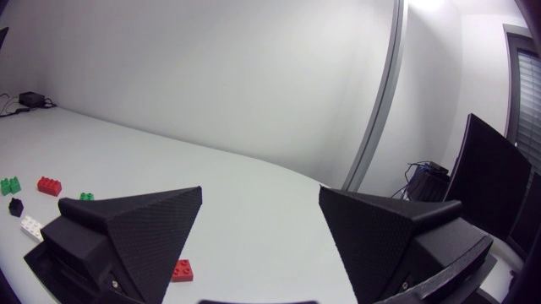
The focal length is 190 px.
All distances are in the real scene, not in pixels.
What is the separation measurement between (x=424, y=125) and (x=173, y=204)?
4.734 feet

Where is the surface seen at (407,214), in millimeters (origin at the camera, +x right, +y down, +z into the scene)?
(44, 22, 44)

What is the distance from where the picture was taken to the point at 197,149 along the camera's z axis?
0.725m

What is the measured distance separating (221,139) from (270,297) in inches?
26.02

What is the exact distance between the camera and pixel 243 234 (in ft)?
1.186

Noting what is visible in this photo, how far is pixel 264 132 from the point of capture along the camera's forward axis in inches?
32.71

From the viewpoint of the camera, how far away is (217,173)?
59.3 centimetres

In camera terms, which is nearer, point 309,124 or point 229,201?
point 229,201

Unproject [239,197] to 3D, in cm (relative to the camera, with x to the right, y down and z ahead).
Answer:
(-6.3, 14.7, 50.0)

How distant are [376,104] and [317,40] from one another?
378 millimetres

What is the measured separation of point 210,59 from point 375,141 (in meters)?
0.716

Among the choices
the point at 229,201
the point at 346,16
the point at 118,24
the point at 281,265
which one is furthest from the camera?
the point at 346,16

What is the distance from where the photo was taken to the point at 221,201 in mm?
454

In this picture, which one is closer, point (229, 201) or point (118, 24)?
point (229, 201)

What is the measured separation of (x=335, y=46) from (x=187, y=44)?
0.647 metres

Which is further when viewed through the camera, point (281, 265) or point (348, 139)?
point (348, 139)

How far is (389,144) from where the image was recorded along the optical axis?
934 millimetres

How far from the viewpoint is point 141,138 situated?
2.109ft

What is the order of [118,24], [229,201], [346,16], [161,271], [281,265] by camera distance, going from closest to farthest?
[161,271] < [281,265] < [229,201] < [118,24] < [346,16]

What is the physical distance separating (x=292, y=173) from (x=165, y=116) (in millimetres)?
587

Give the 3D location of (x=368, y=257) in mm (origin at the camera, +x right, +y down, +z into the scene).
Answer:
(43, 47, 59)

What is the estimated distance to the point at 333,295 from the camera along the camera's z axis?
0.241m

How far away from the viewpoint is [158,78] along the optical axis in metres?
0.678
